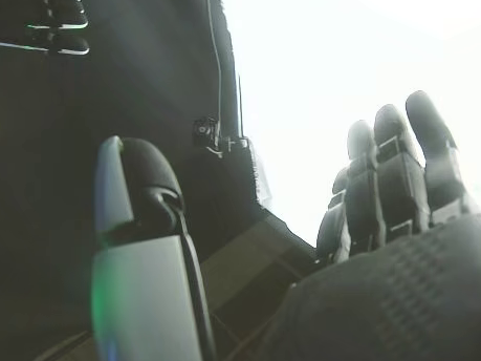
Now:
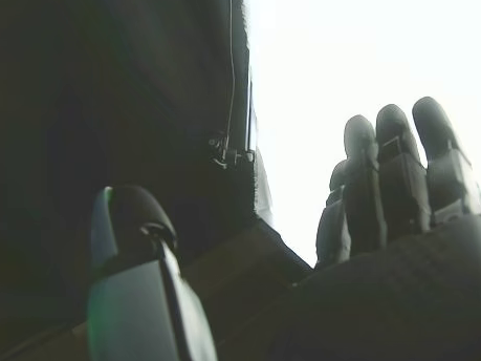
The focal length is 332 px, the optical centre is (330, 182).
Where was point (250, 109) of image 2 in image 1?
[239, 94]
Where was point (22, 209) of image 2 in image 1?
[26, 218]
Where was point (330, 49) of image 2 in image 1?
[308, 15]
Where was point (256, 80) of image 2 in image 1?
[240, 62]
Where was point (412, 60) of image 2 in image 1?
[390, 11]
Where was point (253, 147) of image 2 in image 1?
[245, 134]
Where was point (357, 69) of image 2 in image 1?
[337, 32]
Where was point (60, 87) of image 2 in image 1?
[48, 92]
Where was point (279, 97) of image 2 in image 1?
[265, 76]
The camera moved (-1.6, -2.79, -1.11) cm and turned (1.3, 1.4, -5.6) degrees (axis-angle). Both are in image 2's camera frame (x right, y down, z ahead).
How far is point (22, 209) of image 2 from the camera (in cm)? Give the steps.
Match in image 1: (26, 218)
Lens distortion: too large to triangulate
Depth ~ 64.1 cm
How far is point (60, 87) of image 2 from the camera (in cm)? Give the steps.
Match in image 1: (48, 92)
Lens distortion: too large to triangulate
Depth ~ 57.0 cm
